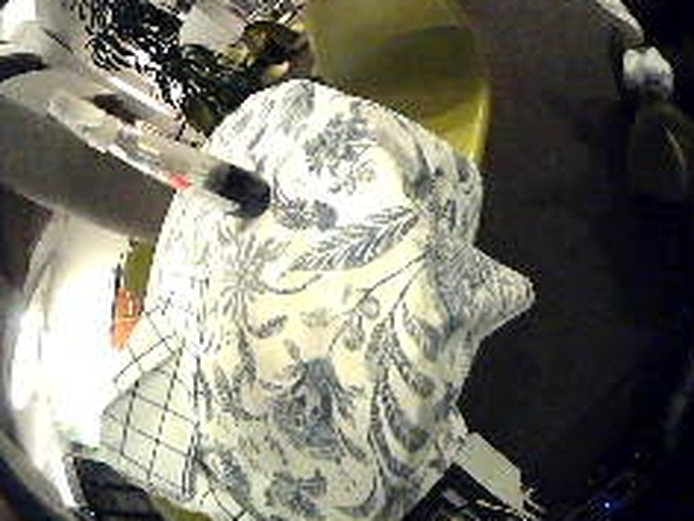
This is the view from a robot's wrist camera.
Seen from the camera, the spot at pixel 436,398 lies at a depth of 12 cm.
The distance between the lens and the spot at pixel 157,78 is 97 cm.
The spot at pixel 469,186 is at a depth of 36 cm.
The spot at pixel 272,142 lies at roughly 26 cm from the camera.
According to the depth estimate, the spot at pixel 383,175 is 15 cm from the camera.
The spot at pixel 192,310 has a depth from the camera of 30 cm.
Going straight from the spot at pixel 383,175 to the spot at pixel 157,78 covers 216 cm.
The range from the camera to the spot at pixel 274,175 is 24 cm.
